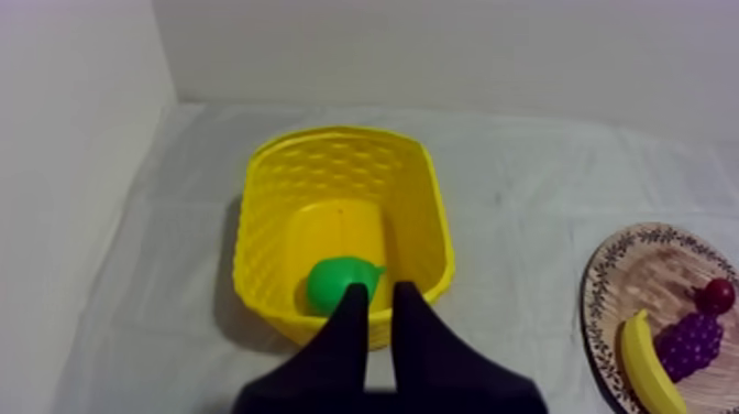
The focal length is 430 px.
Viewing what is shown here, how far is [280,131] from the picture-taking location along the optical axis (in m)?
0.637

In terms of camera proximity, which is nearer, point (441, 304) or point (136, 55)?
point (441, 304)

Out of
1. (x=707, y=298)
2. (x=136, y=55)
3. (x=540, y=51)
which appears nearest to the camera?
(x=707, y=298)

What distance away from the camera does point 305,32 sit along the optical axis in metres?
0.594

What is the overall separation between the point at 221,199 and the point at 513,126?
464 mm

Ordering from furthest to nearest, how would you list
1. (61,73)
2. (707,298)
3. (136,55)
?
(136,55)
(707,298)
(61,73)

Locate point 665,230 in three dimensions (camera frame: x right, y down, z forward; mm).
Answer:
(435, 30, 513)

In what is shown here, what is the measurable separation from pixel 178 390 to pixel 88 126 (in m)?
0.335

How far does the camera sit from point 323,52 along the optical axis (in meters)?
0.618

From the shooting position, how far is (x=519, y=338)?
43.1 centimetres

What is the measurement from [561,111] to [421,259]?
428 millimetres

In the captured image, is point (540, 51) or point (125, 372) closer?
point (125, 372)

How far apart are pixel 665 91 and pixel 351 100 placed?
0.572 meters

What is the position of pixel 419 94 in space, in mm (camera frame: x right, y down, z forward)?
(80, -186, 663)

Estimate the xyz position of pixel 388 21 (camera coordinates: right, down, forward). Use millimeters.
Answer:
(28, -276, 578)

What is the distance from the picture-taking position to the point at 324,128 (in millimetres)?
471

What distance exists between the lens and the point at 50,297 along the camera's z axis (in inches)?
14.52

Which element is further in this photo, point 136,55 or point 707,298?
point 136,55

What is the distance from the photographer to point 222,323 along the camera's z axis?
436 millimetres

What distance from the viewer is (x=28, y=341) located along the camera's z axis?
0.323 meters

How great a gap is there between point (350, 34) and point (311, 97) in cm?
12.8

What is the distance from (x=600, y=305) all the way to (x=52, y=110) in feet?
2.201

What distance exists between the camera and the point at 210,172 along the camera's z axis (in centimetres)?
58.1
